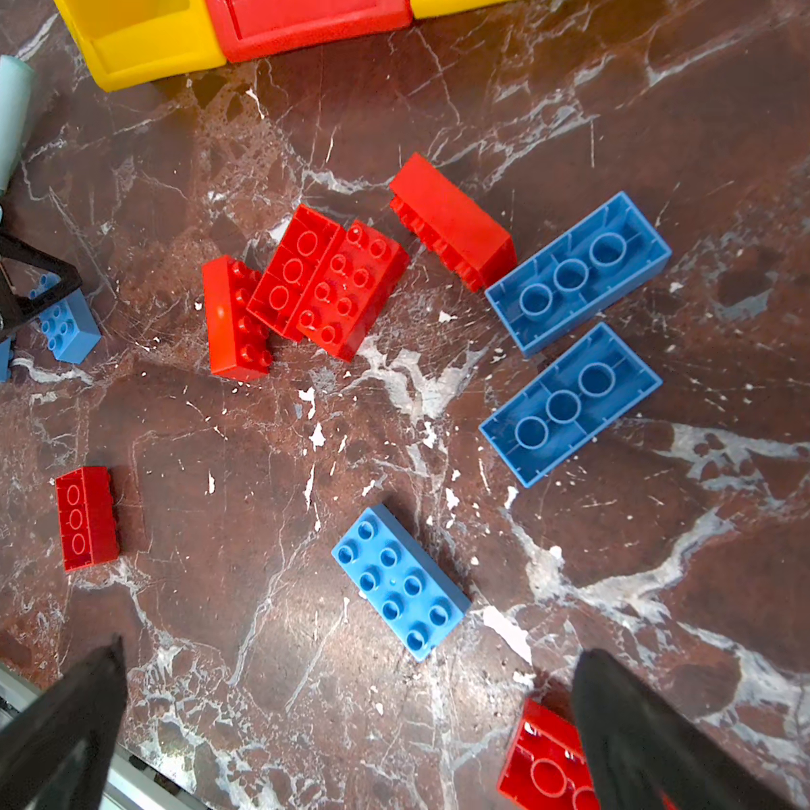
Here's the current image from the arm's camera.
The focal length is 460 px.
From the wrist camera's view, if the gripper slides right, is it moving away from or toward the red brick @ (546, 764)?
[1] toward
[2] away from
[1] toward
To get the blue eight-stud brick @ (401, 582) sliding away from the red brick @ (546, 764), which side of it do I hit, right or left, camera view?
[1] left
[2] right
[2] right
